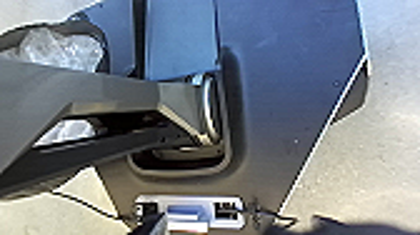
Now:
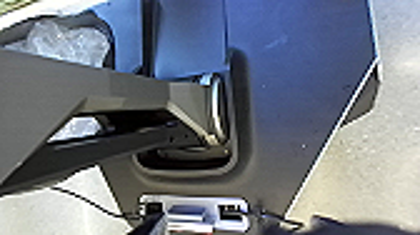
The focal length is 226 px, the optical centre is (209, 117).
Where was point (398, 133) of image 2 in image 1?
[345, 190]
